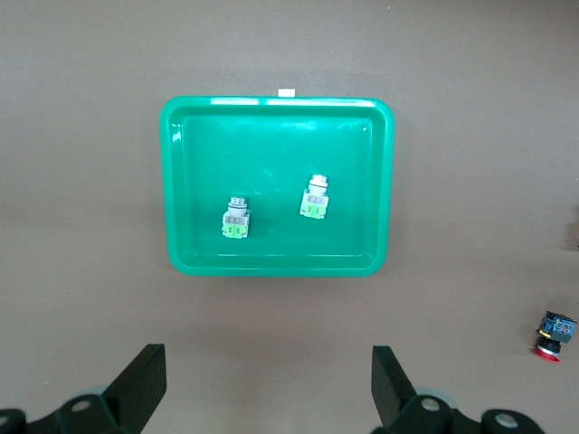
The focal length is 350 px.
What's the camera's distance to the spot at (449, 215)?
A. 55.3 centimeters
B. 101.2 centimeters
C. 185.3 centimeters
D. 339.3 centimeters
A.

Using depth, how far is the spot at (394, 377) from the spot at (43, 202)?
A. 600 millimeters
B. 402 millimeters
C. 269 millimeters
A.

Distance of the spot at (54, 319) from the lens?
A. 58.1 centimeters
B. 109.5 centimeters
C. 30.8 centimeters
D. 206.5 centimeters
A.

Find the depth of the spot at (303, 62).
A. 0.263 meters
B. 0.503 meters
B.

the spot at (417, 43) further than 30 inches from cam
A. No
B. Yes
A.

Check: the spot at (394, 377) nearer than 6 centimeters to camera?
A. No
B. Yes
A.

